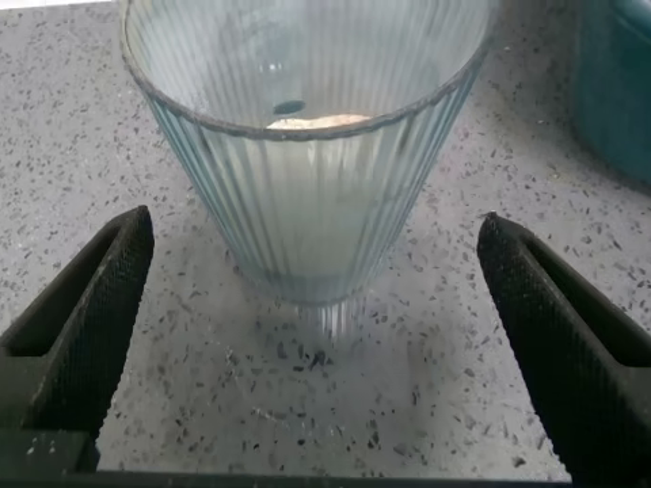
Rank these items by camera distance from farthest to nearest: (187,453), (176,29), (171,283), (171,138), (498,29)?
(498,29) → (171,283) → (187,453) → (176,29) → (171,138)

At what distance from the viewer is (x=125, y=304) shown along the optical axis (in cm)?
9.7

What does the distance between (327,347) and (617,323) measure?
0.332 feet

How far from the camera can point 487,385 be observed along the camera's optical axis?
0.17 metres

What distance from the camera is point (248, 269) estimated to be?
0.529 ft

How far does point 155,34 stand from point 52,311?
0.241ft

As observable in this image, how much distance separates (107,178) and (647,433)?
216 mm

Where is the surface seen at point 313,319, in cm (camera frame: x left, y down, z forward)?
(0.5, 3.0, 17.5)

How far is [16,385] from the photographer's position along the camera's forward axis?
0.207ft

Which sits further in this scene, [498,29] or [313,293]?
[498,29]

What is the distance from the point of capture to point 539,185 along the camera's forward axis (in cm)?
20.6

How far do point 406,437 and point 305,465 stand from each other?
1.42 inches

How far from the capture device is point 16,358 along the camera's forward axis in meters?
0.07

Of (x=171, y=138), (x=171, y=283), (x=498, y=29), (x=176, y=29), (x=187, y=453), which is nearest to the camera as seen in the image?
(x=171, y=138)

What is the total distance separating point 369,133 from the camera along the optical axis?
8.0 cm

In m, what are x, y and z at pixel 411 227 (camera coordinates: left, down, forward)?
(-0.037, -0.007, 0.195)

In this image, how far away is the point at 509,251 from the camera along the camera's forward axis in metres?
0.11

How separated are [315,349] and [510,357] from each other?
0.07 meters

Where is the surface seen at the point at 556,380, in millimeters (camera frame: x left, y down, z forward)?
(-46, 27, 92)

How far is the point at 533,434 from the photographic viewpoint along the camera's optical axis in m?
0.16

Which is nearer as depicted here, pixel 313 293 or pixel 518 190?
pixel 313 293

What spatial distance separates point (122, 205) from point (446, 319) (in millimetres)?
153

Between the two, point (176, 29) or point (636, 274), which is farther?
point (636, 274)
